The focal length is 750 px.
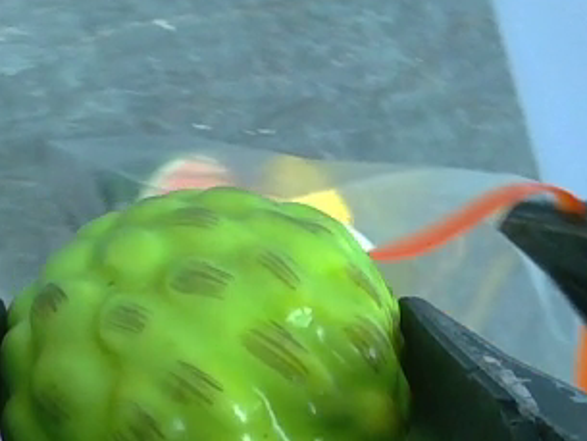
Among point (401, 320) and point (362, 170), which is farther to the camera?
point (362, 170)

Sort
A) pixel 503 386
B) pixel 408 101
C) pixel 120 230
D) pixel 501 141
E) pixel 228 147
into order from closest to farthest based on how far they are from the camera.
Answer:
1. pixel 503 386
2. pixel 120 230
3. pixel 228 147
4. pixel 408 101
5. pixel 501 141

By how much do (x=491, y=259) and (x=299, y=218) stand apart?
639 mm

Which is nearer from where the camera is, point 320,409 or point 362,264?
point 320,409

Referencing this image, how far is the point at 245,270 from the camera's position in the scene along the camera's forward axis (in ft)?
0.37

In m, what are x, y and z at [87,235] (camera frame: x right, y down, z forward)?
(-0.036, 0.003, 0.127)

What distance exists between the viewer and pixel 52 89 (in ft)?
1.48

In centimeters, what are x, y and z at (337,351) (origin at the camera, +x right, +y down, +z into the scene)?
(0.6, 1.9, 11.0)

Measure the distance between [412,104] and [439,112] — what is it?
0.04 m

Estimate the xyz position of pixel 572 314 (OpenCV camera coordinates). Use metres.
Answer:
(0.291, 0.099, 0.823)

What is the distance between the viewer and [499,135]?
80.9 centimetres

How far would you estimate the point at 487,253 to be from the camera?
0.73 metres

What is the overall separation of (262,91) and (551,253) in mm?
315

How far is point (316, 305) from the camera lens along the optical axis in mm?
112

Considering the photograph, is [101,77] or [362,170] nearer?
[101,77]

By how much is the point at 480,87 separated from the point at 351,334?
28.79 inches

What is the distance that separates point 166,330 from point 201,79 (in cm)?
45.1

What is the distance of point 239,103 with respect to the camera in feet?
1.84

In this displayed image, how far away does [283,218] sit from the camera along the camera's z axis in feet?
0.41

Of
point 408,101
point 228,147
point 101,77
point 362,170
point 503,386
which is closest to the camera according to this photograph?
point 503,386

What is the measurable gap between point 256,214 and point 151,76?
40.6cm

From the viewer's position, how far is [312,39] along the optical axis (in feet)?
2.08

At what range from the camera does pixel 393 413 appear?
4.56 inches
